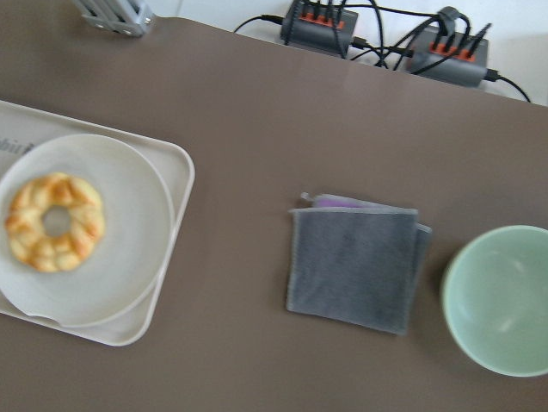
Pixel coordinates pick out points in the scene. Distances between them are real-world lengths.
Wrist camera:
The spot at pixel (252, 74) and the spot at pixel (169, 345) sit about 31.4cm from each other.
The vector from the spot at pixel (360, 297) to the spot at pixel (478, 217) has a length of 16.3cm.
The distance between the lens and the spot at pixel (360, 297) is 43.1cm.
The spot at pixel (478, 217) has a depth from the camera of 44.9cm.
The distance from the camera to the spot at pixel (69, 277) is 43.6cm.
